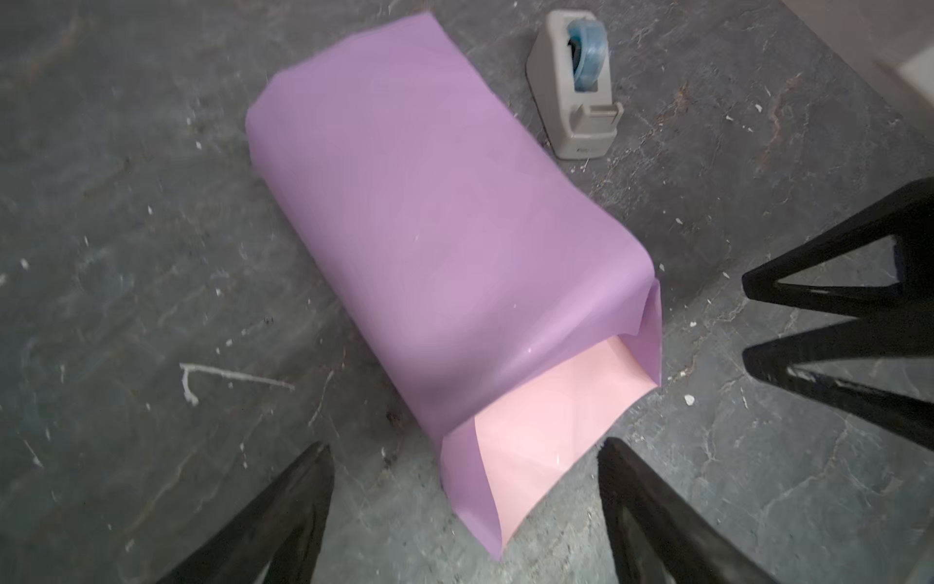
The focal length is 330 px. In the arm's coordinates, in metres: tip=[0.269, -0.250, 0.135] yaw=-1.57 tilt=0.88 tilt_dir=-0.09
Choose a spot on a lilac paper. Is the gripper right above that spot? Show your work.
Lilac paper: at (481, 272)
Going straight down, the gripper lands at: (449, 453)
Gap right in the image ~ 0.014 m
Gap up in the image ~ 0.076 m
Image right, in the arm's axes = (cos(yaw), sin(yaw)) = (cos(-1.57), sin(-1.57)) = (0.001, -1.000)
Image up, in the arm's axes = (-sin(yaw), cos(yaw)) = (1.000, 0.001)
Move = gap right * image right + gap up * image up = 0.014 * (0.001, -1.000) + 0.076 * (1.000, 0.001) = (0.076, -0.014) m
Goal = tip + move = (0.269, -0.250) + (0.076, -0.014) = (0.345, -0.264) m
Distance to move = sqrt(0.076**2 + (-0.014)**2) = 0.077 m
Lined up (within 0.02 m)? 0.077 >= 0.02, so no
